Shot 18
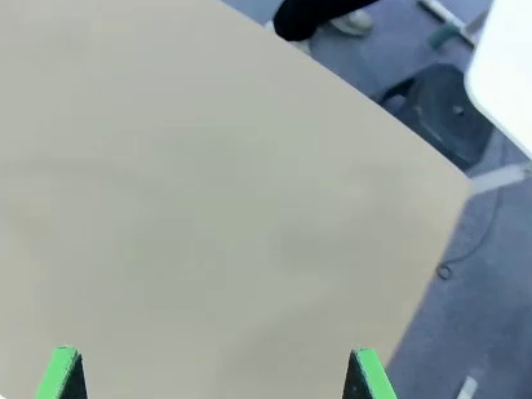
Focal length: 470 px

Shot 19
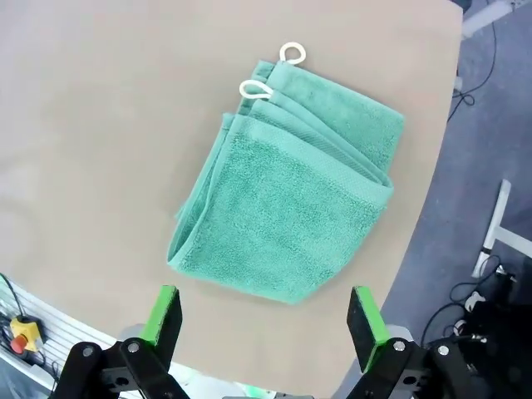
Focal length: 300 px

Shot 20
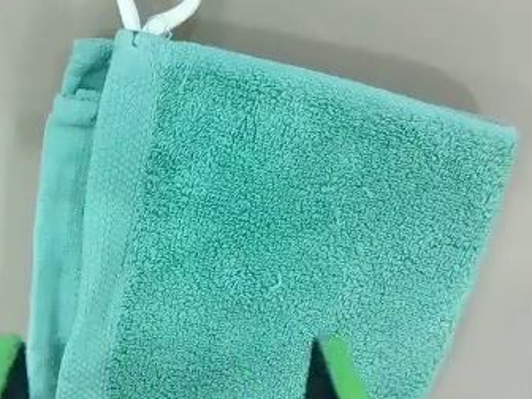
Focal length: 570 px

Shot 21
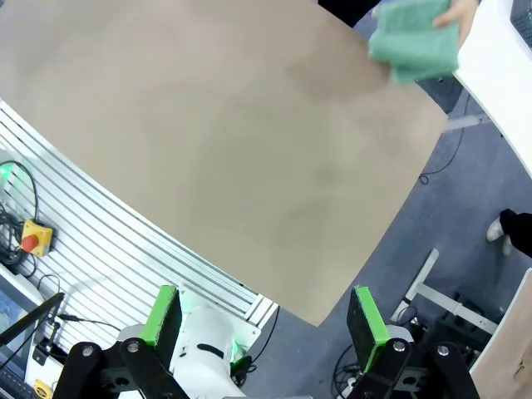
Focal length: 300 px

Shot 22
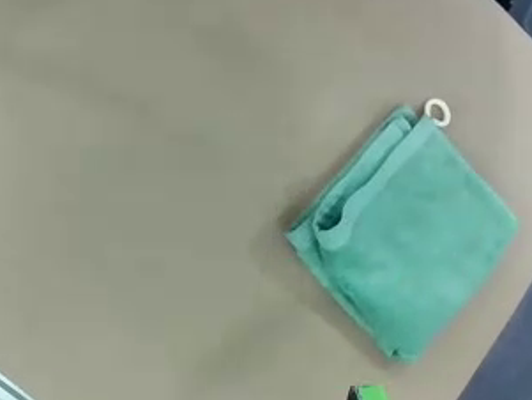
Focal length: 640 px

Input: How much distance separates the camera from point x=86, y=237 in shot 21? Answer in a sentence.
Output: Measured from the camera, point x=86, y=237 in shot 21 is 0.670 m away.
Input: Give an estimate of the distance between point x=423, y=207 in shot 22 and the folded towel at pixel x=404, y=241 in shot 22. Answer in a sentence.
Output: Point x=423, y=207 in shot 22 and the folded towel at pixel x=404, y=241 in shot 22 sit about 0.038 m from each other.
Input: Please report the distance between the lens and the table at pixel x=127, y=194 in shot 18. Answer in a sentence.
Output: Relative to the camera, the table at pixel x=127, y=194 in shot 18 sits at a depth of 0.546 m.
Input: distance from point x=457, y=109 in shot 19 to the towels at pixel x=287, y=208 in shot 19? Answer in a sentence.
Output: Measured in 3D, the distance from point x=457, y=109 in shot 19 to the towels at pixel x=287, y=208 in shot 19 is 1.237 m.
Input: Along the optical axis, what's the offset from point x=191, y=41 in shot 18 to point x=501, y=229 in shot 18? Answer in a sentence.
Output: Point x=501, y=229 in shot 18 is farther from the camera than point x=191, y=41 in shot 18 by 1.169 m.
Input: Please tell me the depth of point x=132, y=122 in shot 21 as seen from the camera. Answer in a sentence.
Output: The depth of point x=132, y=122 in shot 21 is 0.539 m.
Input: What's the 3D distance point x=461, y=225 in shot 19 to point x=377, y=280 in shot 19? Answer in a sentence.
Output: Measured in 3D, the distance from point x=461, y=225 in shot 19 to point x=377, y=280 in shot 19 is 1.163 m.
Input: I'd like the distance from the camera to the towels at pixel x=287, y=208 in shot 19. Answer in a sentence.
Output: The towels at pixel x=287, y=208 in shot 19 appears at a camera distance of 0.310 m.
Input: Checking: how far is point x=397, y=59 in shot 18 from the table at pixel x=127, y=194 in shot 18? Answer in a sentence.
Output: The vector from point x=397, y=59 in shot 18 to the table at pixel x=127, y=194 in shot 18 has a length of 1.527 m.
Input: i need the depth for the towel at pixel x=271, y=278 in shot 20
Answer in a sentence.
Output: Measured from the camera, the towel at pixel x=271, y=278 in shot 20 is 0.201 m away.
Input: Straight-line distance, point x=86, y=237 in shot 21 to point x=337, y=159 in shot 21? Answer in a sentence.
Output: distance from point x=86, y=237 in shot 21 to point x=337, y=159 in shot 21 is roughly 0.634 m
